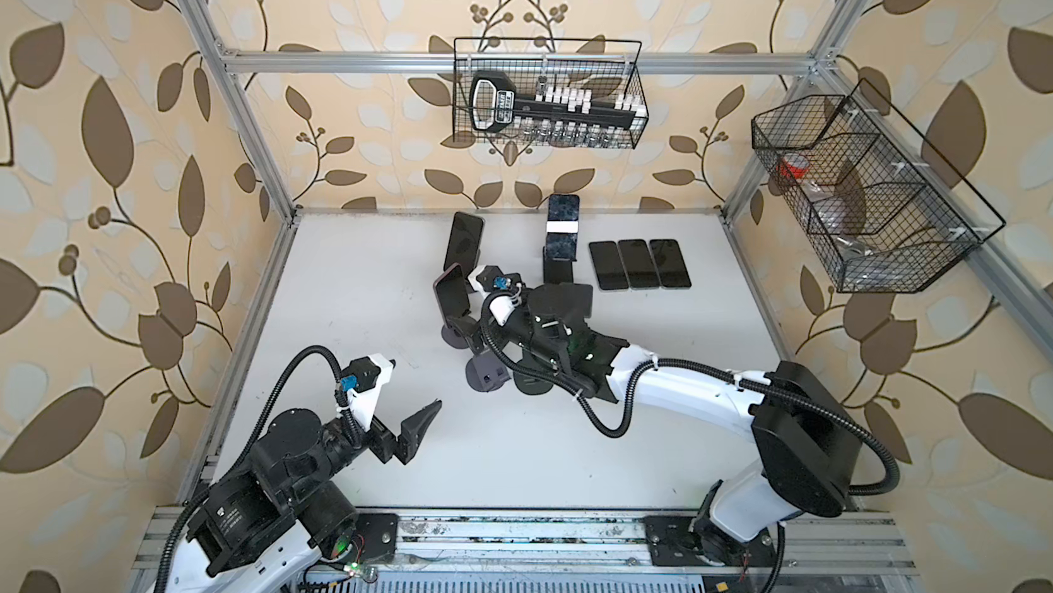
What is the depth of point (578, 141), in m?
0.907
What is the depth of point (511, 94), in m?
0.841
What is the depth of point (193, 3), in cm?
84.5
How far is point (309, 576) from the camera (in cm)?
73.3
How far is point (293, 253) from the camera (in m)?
1.167
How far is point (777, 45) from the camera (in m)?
0.921
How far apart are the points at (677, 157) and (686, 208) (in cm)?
18.9
